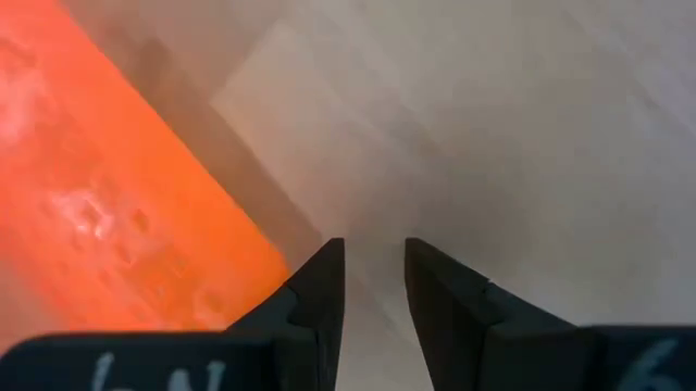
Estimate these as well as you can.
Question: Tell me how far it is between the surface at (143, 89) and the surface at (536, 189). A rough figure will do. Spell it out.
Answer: one hundred thirty-three millimetres

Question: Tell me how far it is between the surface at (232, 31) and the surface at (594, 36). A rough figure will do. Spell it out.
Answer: one hundred five millimetres

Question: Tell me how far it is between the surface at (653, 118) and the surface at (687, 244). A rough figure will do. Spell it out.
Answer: thirty-four millimetres

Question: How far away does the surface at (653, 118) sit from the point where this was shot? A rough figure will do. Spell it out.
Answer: eighty-nine millimetres

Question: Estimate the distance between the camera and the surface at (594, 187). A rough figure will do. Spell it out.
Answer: ninety-four millimetres

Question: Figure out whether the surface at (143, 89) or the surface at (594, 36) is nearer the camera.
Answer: the surface at (594, 36)

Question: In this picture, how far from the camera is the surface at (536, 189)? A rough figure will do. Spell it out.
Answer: ninety-eight millimetres

